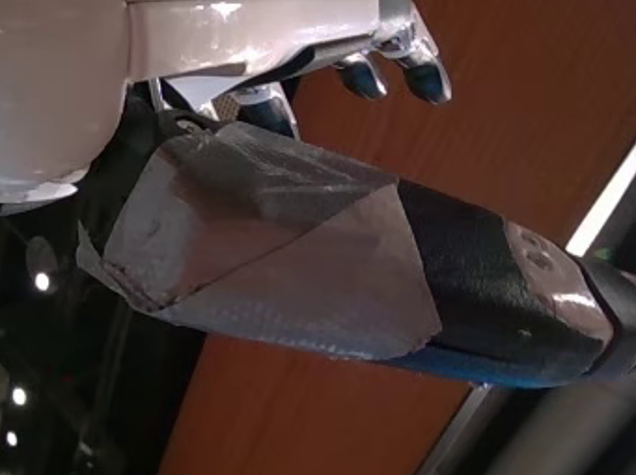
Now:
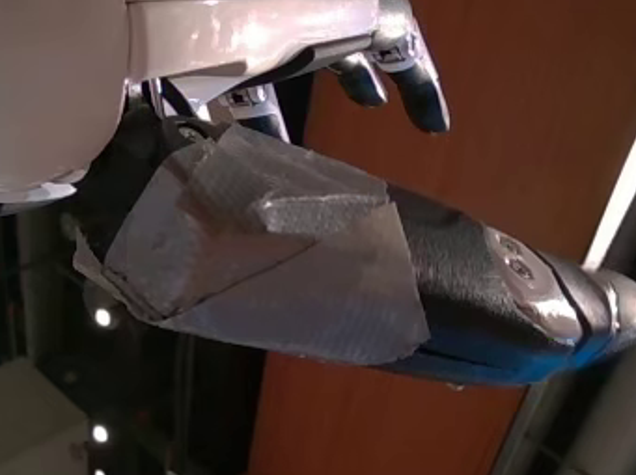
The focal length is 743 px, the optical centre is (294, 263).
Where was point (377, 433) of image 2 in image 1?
[285, 469]
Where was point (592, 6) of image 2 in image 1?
[540, 136]
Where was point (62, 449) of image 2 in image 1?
out of view
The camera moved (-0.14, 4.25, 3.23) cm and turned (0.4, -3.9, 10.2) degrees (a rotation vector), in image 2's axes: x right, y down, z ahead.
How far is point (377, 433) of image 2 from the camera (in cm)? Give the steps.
Match in image 1: (285, 469)
Lens distortion: small
With the camera's turn undone = (285, 469) rotated by (-0.4, 3.9, -10.2) degrees = (373, 469)
Disparity in y = 469 - 433 = 36 px
Pixels from centre = 469 - 263 = 206 px
Depth = (focal length × move down - pixels from centre × move ahead) / disparity = (743 × 4.25 - 206 × 3.23) / 36 = (3157.75 - 665.38) / 36 = 2492.37 / 36 = 69.2 cm
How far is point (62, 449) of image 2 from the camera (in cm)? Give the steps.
Match in image 1: out of view, so can't triangulate
Depth ≈ 488.1 cm
